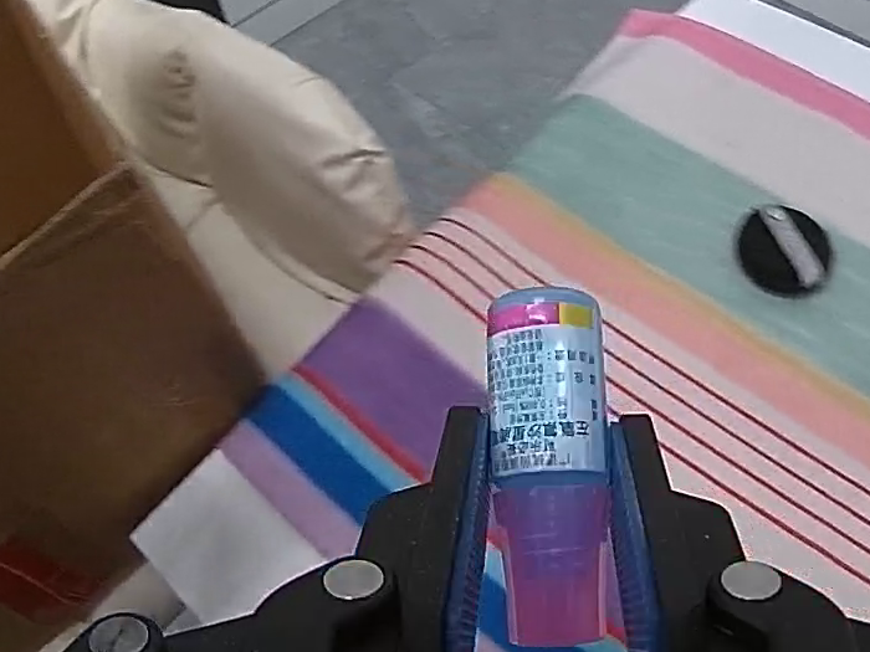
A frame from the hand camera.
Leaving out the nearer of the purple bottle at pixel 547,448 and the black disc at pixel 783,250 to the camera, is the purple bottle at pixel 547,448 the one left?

No

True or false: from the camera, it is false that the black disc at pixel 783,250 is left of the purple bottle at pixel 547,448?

True

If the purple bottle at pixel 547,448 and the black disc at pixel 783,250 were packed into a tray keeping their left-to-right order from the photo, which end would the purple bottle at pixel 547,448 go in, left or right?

Left

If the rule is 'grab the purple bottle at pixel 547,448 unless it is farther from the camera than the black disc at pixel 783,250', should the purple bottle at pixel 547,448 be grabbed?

Yes

